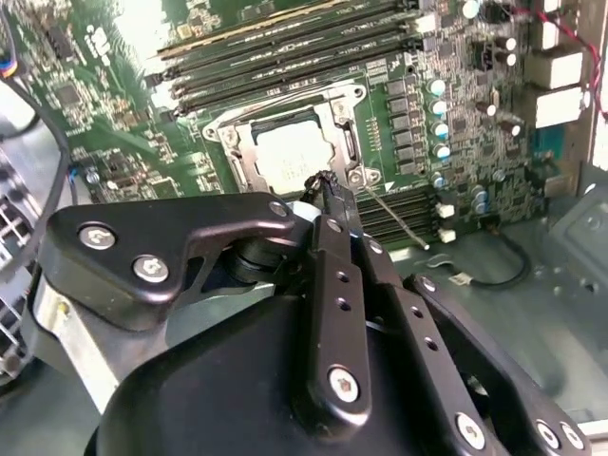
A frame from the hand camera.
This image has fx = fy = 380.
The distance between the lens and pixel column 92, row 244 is 7.0 centimeters.
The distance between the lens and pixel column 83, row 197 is 26.5 centimeters.
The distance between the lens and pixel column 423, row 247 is 28.0 centimeters.
